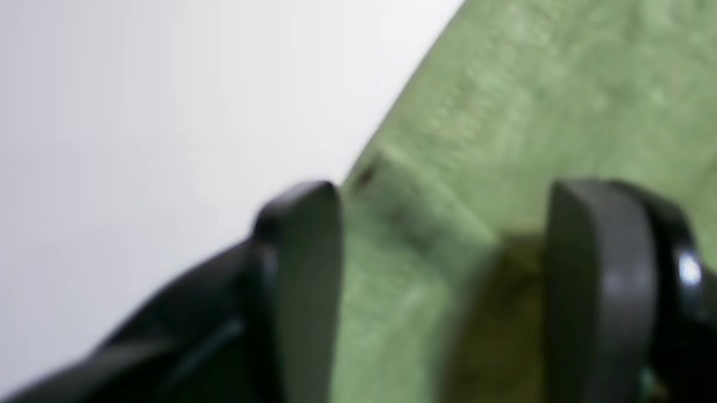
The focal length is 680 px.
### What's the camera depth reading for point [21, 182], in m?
It's about 0.145 metres away.

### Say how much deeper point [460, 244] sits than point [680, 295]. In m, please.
Close to 0.047 metres.

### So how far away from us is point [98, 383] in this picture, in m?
0.068 metres, roughly.

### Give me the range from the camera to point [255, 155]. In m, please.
I'd say 0.141 metres.

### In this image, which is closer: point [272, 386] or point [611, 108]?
Going with point [272, 386].

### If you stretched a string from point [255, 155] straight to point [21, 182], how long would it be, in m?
0.046 metres

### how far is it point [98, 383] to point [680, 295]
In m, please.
Roughly 0.066 metres in a straight line.

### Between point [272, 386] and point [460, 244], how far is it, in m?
Close to 0.050 metres.

